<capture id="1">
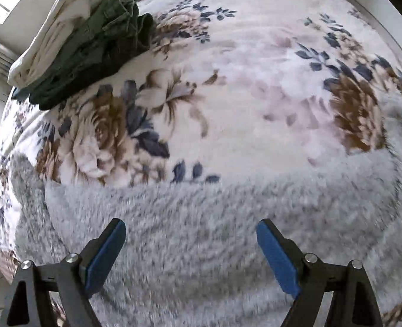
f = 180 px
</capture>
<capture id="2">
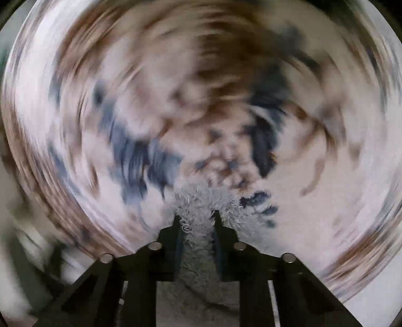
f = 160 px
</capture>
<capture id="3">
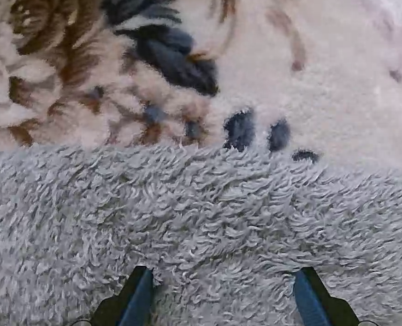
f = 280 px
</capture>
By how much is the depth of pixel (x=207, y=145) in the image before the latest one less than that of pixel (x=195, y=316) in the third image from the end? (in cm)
9.0 cm.

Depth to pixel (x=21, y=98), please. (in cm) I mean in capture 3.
About 11.7 cm.

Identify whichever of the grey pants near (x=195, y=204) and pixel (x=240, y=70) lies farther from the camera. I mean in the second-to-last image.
The grey pants near (x=195, y=204).

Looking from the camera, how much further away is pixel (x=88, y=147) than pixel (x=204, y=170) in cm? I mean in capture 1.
About 5.0 cm.

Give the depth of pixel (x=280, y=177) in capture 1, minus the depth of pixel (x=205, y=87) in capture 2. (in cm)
12.7 cm.

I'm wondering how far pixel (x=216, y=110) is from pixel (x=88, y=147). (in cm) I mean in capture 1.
About 22.1 cm.

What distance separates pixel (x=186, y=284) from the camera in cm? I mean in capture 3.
About 11.3 cm.

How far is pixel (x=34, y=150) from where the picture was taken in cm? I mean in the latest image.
About 11.8 cm.

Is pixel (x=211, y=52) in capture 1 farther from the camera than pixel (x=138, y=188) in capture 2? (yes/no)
Yes.

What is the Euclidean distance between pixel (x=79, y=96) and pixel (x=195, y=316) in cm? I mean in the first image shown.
About 45.1 cm.

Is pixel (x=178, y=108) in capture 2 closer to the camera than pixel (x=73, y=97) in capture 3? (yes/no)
Yes.

